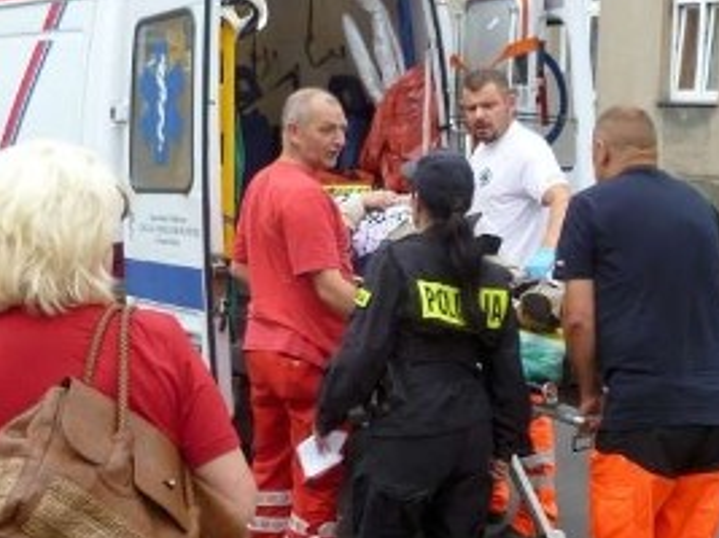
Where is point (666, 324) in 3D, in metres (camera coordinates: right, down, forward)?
(0.88, 0.16, 4.65)

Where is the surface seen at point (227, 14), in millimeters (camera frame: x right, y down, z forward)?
(-480, -927, 6065)

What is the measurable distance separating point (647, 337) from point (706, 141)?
630 inches

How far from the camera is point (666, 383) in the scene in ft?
15.2

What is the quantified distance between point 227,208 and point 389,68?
86.4 inches

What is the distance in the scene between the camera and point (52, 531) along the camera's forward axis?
2.38 metres

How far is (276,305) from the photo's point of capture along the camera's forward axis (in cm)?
563

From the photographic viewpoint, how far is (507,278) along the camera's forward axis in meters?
4.88

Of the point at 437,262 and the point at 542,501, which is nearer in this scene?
the point at 437,262

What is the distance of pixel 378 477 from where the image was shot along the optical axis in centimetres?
470

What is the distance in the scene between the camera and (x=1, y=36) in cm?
815

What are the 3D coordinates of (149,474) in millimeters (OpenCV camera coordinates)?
(-324, 318, 2518)

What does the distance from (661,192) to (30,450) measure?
271cm

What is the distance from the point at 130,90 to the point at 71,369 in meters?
4.29

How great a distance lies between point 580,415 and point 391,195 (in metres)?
1.91

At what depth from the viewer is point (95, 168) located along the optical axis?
270 cm

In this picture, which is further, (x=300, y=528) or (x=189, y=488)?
(x=300, y=528)

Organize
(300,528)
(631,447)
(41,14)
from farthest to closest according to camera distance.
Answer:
(41,14) → (300,528) → (631,447)

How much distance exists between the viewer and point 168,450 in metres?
2.59

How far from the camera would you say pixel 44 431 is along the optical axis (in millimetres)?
2439

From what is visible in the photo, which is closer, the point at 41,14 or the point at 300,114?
the point at 300,114

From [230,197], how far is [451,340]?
6.49 ft

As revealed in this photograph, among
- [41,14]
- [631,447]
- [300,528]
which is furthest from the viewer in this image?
[41,14]
